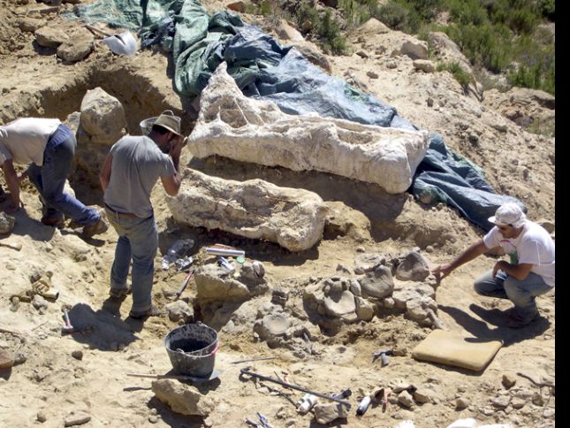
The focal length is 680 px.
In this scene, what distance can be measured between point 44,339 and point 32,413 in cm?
80

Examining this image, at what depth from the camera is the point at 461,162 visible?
7.86 m

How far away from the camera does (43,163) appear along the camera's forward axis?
614cm

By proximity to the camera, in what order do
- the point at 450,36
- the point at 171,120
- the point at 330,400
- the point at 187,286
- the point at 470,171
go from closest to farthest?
the point at 330,400
the point at 171,120
the point at 187,286
the point at 470,171
the point at 450,36

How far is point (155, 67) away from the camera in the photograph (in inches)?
355

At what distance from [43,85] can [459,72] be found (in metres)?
6.21

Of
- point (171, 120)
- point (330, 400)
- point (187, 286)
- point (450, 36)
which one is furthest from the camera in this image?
point (450, 36)

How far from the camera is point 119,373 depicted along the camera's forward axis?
468 centimetres

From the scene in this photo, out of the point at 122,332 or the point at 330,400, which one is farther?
the point at 122,332

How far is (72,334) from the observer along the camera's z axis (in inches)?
199

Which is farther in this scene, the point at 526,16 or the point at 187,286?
the point at 526,16

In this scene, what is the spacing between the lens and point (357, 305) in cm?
554

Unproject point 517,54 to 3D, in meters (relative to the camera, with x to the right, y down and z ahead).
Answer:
(4.65, -3.19, 13.69)

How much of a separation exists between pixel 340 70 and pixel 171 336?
588 centimetres

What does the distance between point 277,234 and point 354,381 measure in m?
2.00

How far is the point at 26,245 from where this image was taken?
586 centimetres

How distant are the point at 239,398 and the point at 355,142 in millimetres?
3456

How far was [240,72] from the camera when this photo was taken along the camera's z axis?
8.22 m

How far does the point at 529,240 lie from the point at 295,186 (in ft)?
8.29

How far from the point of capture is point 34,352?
4.63 m

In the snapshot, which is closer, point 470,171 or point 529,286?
point 529,286

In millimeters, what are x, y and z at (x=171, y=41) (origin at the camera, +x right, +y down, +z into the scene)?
(-1534, -2325, 9099)

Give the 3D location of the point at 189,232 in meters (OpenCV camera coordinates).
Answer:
(-0.96, 0.18, 6.82)
